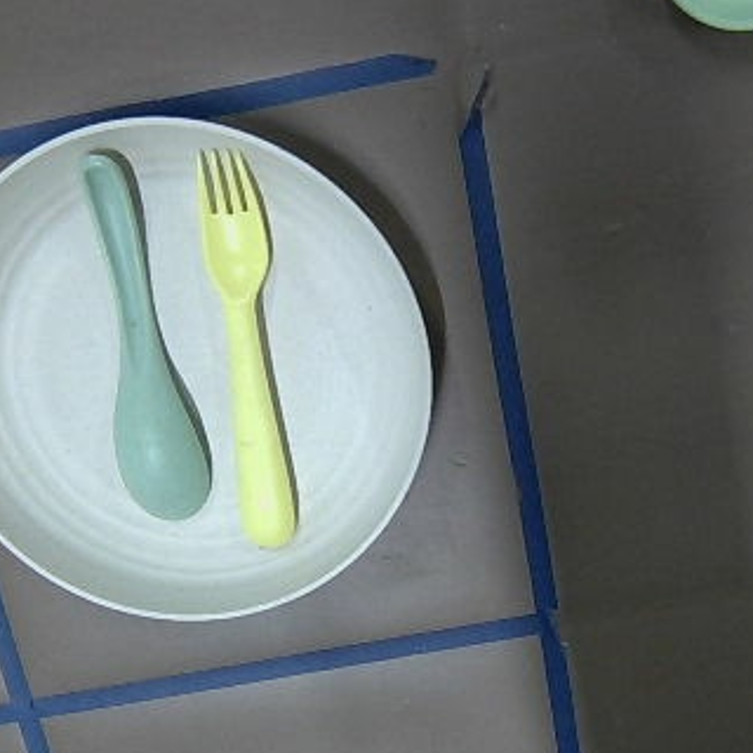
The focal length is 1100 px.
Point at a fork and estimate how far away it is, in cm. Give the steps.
Location: (236, 227)
Edges: (227, 151), (266, 547)
Apparent size = √((266 − 227)² + (547 − 151)²) = 398 px
Actual size ≈ 16.1 cm
Distance = focal length × actual size / apparent size = 1100 × 16.1 / 398 = 44.5 cm
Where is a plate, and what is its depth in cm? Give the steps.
Location: (20, 314)
Edges: (2, 540), (347, 196)
Apparent size = √((347 − 2)² + (540 − 196)²) = 487 px
Actual size ≈ 20.5 cm
Distance = focal length × actual size / apparent size = 1100 × 20.5 / 487 = 46.3 cm
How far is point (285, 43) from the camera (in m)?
0.423
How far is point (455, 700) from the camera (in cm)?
50.4
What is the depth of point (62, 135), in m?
0.408
